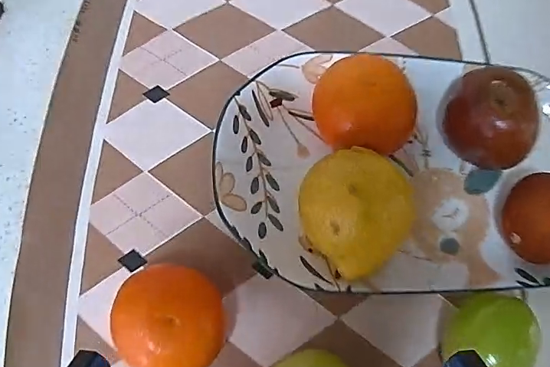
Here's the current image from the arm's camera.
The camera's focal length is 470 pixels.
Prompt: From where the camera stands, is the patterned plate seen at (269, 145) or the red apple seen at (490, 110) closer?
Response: The red apple sits closer.

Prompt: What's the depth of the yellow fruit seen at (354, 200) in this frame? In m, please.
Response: The depth is 0.222 m.

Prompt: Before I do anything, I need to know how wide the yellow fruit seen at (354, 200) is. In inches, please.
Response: I'd estimate 2.4 in.

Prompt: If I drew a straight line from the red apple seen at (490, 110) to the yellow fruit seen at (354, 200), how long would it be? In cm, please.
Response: About 10.6 cm, straight-line.

